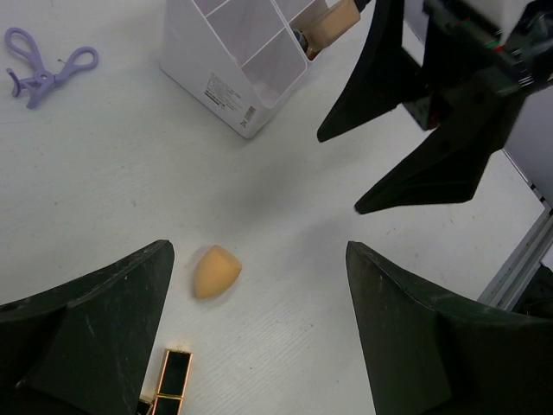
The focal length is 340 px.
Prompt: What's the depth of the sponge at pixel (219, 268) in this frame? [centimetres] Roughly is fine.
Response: 33 centimetres.

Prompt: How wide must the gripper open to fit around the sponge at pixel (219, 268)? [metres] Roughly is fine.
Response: 0.05 metres.

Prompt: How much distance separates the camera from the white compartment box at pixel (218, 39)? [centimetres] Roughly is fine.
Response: 32 centimetres.

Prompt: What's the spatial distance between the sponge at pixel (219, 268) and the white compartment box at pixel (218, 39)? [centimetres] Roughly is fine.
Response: 22 centimetres.

